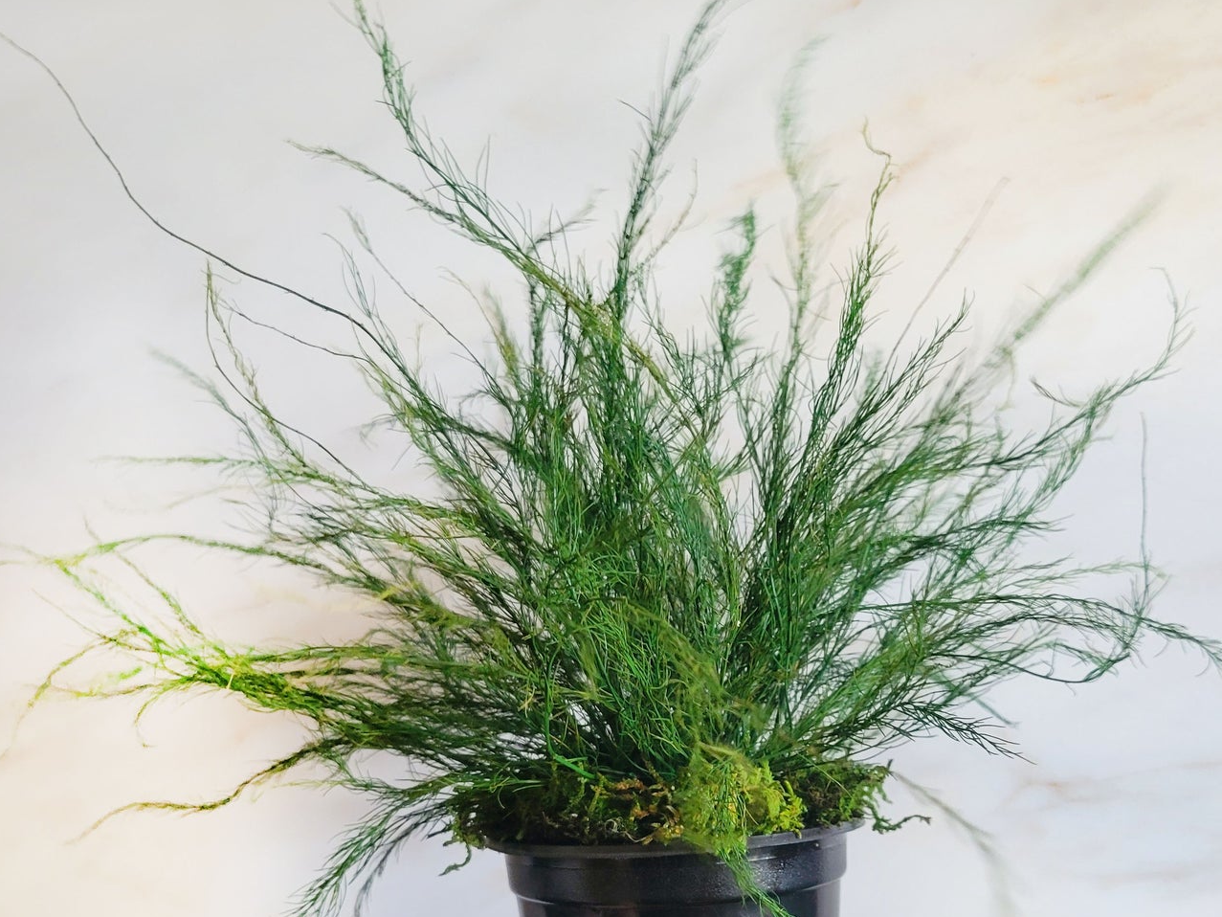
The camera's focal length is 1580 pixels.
The length of the pot rim at [667, 846] is what?
Options: 8.5 in | 17.8 in | 4.0 in | 37.4 in
4.0 in
